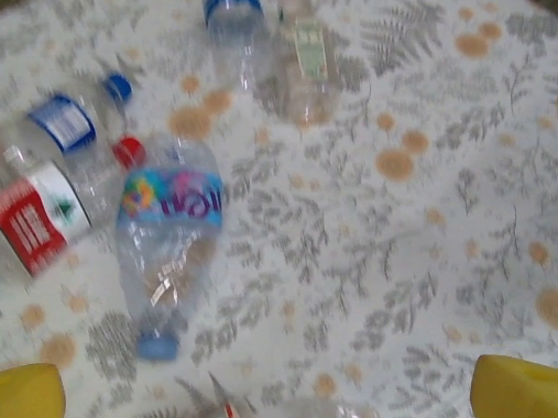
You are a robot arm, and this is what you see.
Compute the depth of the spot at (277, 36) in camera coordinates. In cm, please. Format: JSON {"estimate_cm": 47.2}
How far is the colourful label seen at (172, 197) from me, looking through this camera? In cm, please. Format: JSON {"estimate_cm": 35.7}
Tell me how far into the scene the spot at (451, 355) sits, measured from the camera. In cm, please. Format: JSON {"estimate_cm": 37.5}
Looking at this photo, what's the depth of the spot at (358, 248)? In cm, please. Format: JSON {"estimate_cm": 41.1}
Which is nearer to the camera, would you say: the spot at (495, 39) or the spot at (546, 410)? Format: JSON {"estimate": "spot at (546, 410)"}
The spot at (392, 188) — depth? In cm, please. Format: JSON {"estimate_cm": 44.5}
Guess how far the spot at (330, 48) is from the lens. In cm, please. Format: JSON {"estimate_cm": 44.5}
